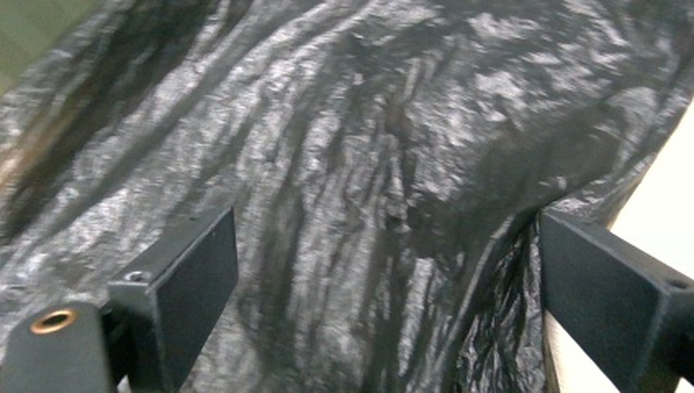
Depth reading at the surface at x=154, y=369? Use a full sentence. The distance between the camera and the surface at x=154, y=369 comes out to 5.8 centimeters.
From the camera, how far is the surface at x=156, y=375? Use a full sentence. The distance between the camera and the surface at x=156, y=375 comes out to 5.8 centimeters.
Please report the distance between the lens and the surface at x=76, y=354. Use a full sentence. The image puts the surface at x=76, y=354 at a depth of 4.7 centimeters.
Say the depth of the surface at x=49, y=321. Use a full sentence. The surface at x=49, y=321 lies at roughly 5.5 centimeters from the camera.
